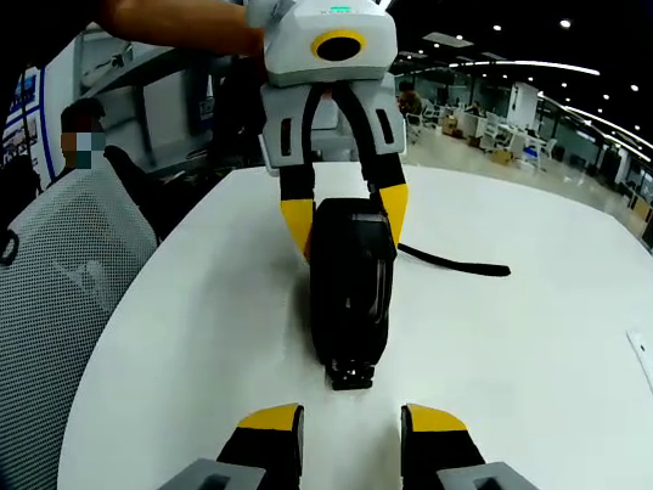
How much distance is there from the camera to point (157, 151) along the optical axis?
1526 mm

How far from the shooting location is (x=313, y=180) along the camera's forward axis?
6.46 inches

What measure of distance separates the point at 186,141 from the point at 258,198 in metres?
1.606

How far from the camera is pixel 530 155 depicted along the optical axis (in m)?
3.279

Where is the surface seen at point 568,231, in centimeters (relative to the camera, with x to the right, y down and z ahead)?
(43.3, -4.5, 31.4)

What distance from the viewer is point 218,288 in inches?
8.81

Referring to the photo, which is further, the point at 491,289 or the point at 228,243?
the point at 228,243

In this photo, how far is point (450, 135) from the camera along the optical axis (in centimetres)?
442.4

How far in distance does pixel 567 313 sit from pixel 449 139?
203.64 inches

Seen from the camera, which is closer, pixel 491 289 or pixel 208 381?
pixel 208 381

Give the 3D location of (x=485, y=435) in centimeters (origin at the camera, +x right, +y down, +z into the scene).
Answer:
(9.6, 11.5, 10.2)

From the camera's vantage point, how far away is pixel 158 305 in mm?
207

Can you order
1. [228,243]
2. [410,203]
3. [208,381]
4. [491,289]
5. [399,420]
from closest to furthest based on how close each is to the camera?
1. [399,420]
2. [208,381]
3. [491,289]
4. [228,243]
5. [410,203]

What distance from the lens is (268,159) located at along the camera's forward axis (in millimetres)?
159

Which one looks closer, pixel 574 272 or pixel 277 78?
pixel 277 78

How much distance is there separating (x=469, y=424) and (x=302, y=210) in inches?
6.82

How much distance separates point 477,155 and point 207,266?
464.0 centimetres

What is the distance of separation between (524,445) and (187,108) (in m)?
2.870

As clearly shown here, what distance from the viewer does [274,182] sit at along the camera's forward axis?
43.7 centimetres

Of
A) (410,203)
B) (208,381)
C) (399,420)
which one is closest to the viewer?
(399,420)

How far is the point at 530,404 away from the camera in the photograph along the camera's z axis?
0.110 meters

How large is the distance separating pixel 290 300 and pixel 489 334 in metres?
0.167

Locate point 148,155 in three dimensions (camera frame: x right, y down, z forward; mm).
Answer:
(-1310, -704, 1484)
